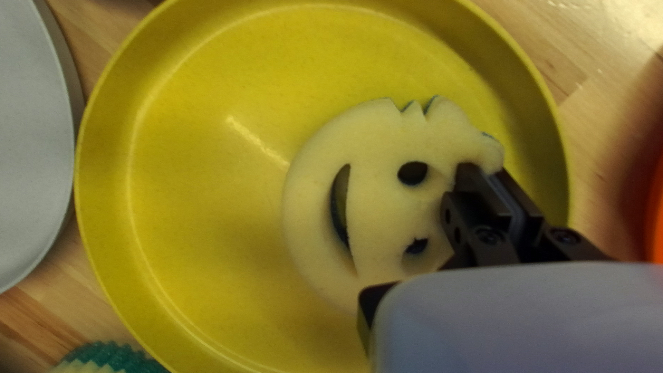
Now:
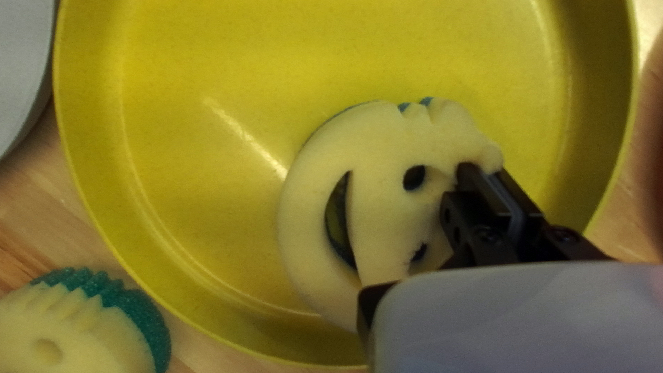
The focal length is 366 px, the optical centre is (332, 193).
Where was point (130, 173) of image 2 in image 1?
[144, 266]
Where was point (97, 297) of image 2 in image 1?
[122, 371]
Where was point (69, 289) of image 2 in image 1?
[99, 365]
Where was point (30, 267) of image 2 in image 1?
[65, 340]
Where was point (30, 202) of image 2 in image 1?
[63, 289]
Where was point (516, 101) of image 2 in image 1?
hidden
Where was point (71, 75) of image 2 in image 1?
[92, 197]
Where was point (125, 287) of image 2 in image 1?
[146, 357]
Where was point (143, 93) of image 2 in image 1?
[152, 202]
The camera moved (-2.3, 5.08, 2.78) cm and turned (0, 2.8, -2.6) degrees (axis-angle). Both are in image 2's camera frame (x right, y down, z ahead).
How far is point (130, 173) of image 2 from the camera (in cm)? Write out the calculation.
Same point in image 1: (144, 266)
Lens distortion: small
With the camera's turn undone = (144, 266) rotated by (0, -2.8, 2.6) degrees = (118, 259)
Disparity in y = 259 - 173 = 86 px
Pixels from centre = 259 - 193 = 66 px
Depth = (focal length * move down - pixels from centre * move ahead) / disparity = (366 * 5.08 - 66 * 2.78) / 86 = (1859.28 - 183.48) / 86 = 1675.8 / 86 = 19.5 cm
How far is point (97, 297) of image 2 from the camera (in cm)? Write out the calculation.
Same point in image 1: (122, 371)
Lens distortion: small
With the camera's turn undone = (122, 371) rotated by (0, -2.8, 2.6) degrees = (89, 366)
Disparity in y = 366 - 297 = 69 px
Pixels from centre = 366 - 193 = 173 px
Depth = (focal length * move down - pixels from centre * move ahead) / disparity = (366 * 5.08 - 173 * 2.78) / 69 = (1859.28 - 480.94) / 69 = 1378.34 / 69 = 20.0 cm
